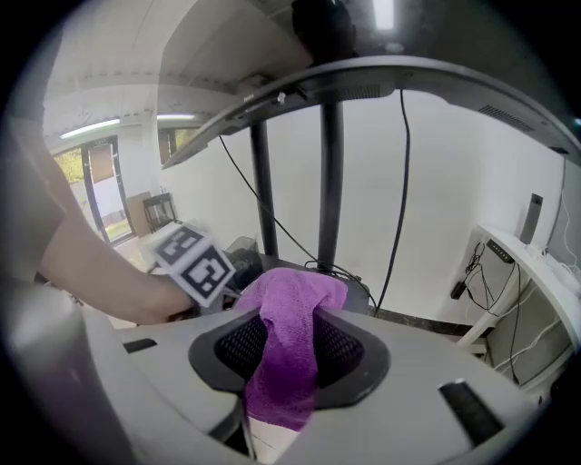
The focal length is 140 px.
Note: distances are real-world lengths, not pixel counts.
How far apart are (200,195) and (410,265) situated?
1836mm

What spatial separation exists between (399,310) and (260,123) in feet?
3.756

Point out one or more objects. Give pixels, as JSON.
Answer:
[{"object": "purple cloth", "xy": [290, 301]}]

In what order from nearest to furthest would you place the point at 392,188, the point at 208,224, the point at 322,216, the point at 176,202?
the point at 322,216, the point at 392,188, the point at 208,224, the point at 176,202

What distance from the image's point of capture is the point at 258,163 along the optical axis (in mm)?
365

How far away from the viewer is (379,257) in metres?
0.635

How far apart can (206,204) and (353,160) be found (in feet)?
4.529

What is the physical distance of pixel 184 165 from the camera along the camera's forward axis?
1283 millimetres

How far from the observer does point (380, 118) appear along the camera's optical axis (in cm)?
40.8

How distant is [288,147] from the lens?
64.3 centimetres

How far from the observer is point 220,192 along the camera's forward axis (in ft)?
3.588

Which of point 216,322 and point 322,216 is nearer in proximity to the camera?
point 216,322

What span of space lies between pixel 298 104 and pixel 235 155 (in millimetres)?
864

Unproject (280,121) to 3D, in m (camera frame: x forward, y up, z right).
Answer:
(0.600, 0.585, -0.059)

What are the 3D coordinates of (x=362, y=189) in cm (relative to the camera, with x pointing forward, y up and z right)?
(56.5, 19.9, 32.2)

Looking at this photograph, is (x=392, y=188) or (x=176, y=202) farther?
(x=176, y=202)

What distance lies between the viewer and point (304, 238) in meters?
0.826

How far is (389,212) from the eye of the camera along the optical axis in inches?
21.30
